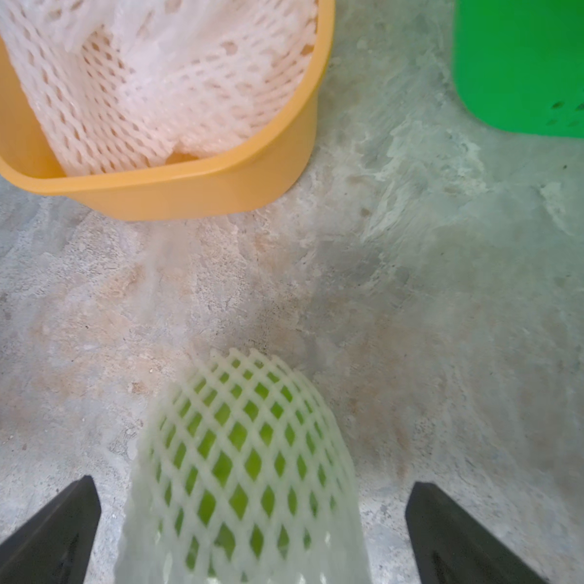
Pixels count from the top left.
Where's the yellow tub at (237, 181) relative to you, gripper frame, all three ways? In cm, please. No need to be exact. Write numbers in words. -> Left: one centimetre / up: seven centimetres / forward: eight centimetres
